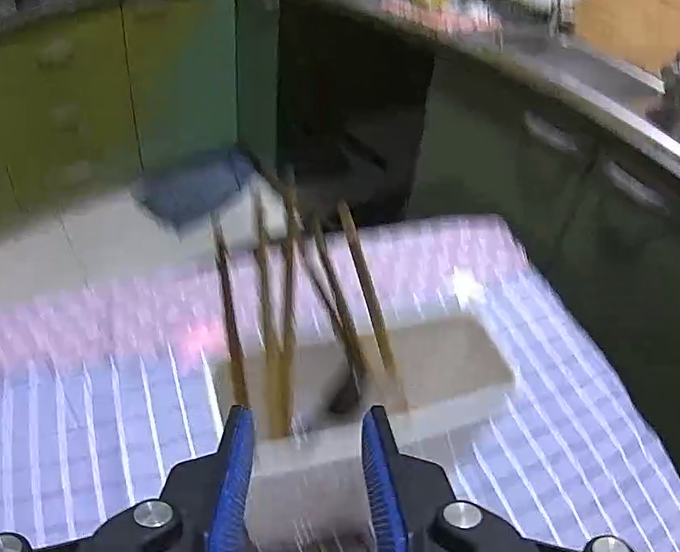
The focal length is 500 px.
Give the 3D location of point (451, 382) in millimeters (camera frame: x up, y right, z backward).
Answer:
(-60, 64, -274)

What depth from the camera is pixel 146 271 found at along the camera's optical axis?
149.0 cm

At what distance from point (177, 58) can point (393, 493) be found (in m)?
1.709

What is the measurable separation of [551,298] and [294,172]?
1.265 metres

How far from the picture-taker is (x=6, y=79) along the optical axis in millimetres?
1150

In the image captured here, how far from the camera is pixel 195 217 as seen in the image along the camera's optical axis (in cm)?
169.2

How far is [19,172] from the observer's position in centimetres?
137.6

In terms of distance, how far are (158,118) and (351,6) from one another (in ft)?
2.834

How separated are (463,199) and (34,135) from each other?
131.4 cm

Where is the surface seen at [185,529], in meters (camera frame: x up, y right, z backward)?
(-0.044, -0.026, -0.074)

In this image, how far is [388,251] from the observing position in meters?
0.530

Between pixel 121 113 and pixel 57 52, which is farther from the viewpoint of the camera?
pixel 121 113

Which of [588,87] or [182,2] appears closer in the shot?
[588,87]

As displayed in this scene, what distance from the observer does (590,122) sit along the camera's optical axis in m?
0.740

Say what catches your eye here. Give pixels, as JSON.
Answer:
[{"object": "white rectangular container", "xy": [462, 398]}]

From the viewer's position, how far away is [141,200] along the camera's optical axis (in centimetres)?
173.2

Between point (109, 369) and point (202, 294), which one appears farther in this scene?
point (202, 294)

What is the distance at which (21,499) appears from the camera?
0.288m
